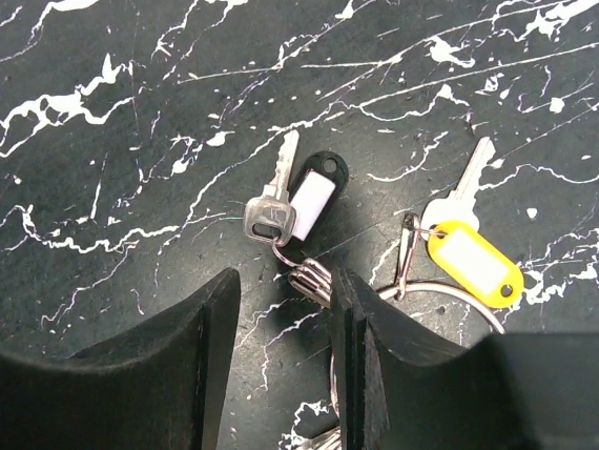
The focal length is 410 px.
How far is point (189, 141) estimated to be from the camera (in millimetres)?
194

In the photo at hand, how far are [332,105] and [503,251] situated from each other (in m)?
0.102

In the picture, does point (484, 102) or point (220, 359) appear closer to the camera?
point (220, 359)

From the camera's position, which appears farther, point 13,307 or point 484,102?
point 13,307

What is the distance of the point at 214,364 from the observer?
101 mm

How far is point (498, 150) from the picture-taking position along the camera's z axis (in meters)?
0.182

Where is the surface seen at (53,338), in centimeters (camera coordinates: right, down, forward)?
(-12.1, 5.5, 20.3)

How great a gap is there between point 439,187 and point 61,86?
185 millimetres

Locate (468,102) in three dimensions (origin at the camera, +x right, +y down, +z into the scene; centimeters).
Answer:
(7.5, -5.5, 18.3)

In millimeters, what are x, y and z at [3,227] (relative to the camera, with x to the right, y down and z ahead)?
(-145, 1, 204)

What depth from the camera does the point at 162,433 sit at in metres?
0.063

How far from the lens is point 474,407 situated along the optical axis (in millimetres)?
39

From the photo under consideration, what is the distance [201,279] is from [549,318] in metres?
0.160

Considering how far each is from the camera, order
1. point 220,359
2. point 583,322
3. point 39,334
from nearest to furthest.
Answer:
point 220,359, point 583,322, point 39,334

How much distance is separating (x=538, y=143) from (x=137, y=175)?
18.4 cm

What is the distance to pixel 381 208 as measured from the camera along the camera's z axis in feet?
0.615

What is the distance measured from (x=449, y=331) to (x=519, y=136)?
3.67 inches

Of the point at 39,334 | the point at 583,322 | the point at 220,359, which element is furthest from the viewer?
the point at 39,334

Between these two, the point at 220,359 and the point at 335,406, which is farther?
the point at 335,406

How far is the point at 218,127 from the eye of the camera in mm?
193

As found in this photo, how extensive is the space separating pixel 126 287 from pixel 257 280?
0.064 meters

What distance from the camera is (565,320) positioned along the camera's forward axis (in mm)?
182

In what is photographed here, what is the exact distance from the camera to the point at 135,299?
0.652ft
